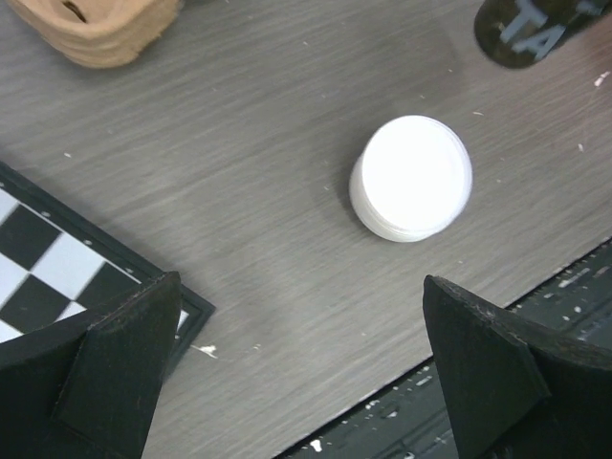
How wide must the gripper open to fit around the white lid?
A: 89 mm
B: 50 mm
A: 89 mm
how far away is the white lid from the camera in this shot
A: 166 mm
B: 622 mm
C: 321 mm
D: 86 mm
C: 321 mm
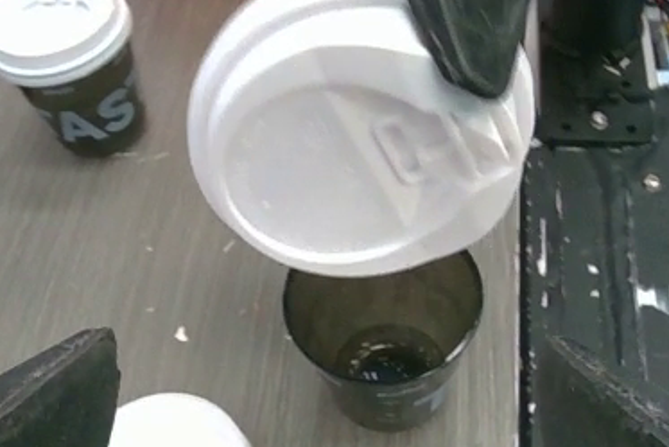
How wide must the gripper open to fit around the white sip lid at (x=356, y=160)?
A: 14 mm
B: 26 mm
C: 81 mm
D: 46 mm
C: 81 mm
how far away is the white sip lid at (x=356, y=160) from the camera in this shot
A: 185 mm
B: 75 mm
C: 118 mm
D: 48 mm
A: 185 mm
